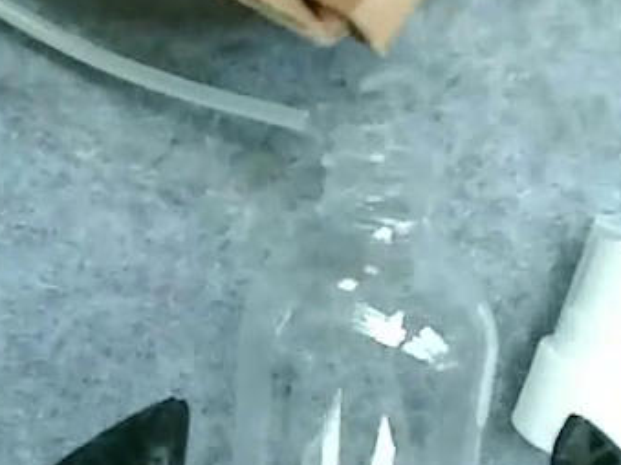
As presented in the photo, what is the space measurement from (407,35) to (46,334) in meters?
0.085

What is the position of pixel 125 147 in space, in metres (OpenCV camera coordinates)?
(-0.033, -0.015, 0.144)

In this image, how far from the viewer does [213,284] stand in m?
0.153

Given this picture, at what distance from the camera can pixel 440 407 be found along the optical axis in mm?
164

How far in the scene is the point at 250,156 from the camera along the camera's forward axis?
147 mm

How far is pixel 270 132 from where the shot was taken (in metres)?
0.146

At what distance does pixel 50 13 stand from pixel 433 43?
6.4cm

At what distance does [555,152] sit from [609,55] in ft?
0.060

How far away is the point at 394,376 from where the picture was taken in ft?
0.530

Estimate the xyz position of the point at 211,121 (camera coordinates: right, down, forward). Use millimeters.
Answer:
(-17, -19, 144)

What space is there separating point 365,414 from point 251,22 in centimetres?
7.8

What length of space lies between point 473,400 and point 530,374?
0.014 m

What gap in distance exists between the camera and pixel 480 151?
15.0cm

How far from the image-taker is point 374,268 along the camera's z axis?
6.09 inches

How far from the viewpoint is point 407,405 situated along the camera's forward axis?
164 millimetres

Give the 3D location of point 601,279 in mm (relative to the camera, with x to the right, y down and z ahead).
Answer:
(50, 8, 146)

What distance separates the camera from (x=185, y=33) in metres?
0.140
